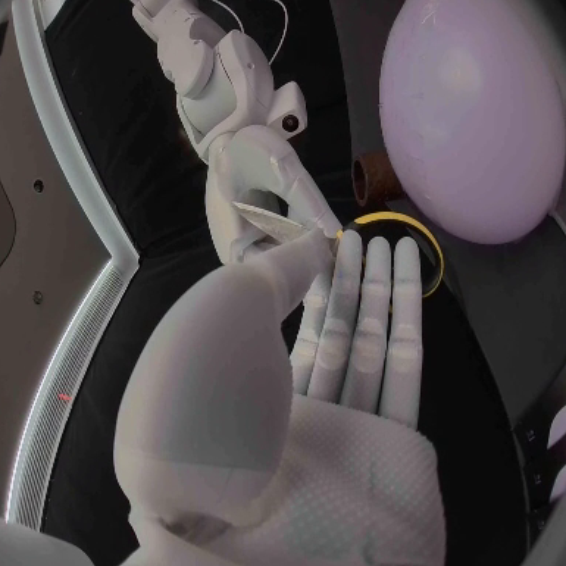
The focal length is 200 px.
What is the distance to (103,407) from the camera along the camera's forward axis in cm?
65.2

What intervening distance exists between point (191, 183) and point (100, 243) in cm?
81.3

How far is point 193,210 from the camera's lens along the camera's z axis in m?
1.34

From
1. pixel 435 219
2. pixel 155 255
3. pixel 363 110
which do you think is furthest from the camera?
pixel 155 255

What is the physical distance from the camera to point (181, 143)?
3.464 feet

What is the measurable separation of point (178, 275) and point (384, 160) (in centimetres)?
121.8

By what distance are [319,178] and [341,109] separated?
0.37 meters

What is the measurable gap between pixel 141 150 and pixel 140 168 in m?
0.11

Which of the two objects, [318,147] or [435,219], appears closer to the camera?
[435,219]

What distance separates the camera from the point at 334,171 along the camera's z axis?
1182 mm

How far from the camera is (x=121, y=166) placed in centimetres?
106.0

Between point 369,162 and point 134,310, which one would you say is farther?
point 134,310

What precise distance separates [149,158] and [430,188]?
4.989 ft

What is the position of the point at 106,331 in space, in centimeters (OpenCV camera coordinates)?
(-123.8, 26.1, 103.7)

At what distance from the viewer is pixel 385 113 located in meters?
0.12

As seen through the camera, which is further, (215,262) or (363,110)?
(215,262)

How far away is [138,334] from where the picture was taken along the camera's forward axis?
93.1cm

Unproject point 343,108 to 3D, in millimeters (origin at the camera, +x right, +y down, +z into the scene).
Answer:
(356, -794, 960)

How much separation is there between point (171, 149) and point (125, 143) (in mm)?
357

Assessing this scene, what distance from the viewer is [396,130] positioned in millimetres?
116

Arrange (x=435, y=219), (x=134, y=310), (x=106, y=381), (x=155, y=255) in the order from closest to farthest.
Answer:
(x=435, y=219), (x=106, y=381), (x=134, y=310), (x=155, y=255)

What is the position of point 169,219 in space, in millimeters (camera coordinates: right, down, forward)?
(-869, -408, 1364)

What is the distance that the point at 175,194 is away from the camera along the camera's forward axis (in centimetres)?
125.3
